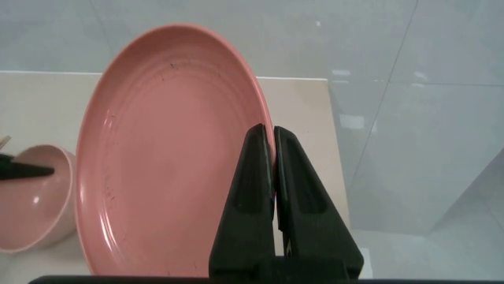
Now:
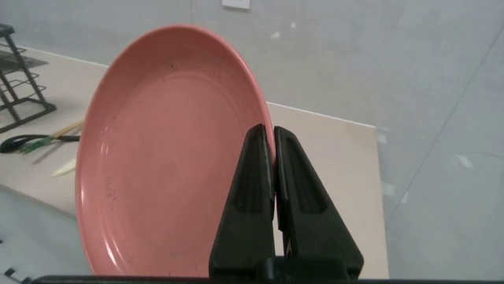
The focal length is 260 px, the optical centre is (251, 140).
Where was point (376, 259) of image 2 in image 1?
hidden
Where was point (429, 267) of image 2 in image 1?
[396, 196]
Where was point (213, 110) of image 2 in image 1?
moved
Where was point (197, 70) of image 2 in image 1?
moved
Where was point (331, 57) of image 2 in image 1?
[256, 10]
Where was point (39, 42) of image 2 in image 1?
out of view
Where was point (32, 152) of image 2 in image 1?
out of view
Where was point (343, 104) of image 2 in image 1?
[283, 61]
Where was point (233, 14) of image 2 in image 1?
out of view
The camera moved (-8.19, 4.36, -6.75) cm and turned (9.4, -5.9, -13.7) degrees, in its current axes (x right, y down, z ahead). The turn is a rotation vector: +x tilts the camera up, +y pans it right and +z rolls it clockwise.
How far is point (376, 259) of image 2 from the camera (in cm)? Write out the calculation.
In image 1: hidden, so can't triangulate
Estimated depth ~ 41.9 cm
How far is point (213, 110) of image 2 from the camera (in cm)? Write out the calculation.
In image 1: it moved, so can't triangulate
Estimated depth ~ 15.8 cm
